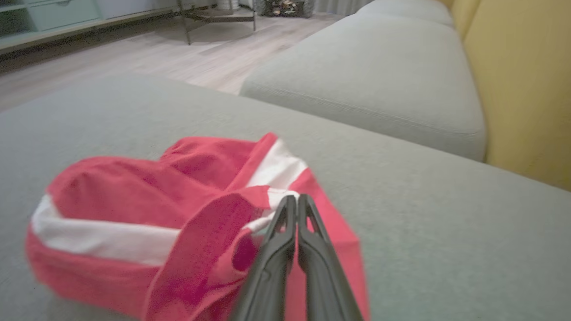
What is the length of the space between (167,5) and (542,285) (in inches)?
115.87

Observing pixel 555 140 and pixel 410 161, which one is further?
pixel 555 140

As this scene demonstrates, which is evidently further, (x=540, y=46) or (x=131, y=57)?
(x=131, y=57)

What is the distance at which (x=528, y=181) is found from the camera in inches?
10.75

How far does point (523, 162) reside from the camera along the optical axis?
1.246ft

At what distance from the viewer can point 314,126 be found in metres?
0.35

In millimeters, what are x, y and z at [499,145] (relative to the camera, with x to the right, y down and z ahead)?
(407, -30, 441)

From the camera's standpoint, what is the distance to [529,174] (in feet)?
1.23

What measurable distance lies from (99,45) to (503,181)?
8.423 ft

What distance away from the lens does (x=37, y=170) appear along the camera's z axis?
0.26 m

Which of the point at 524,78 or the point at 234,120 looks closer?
the point at 234,120

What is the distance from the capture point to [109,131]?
0.32m

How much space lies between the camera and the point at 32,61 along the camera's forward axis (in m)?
1.70

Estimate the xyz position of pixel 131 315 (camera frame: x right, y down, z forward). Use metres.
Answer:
(-0.096, 0.096, 0.142)

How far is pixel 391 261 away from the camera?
17.7 centimetres

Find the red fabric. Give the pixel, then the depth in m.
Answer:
[175,207], 0.171 m

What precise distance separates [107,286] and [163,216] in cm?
4.9

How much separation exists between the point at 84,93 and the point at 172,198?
1.258 ft
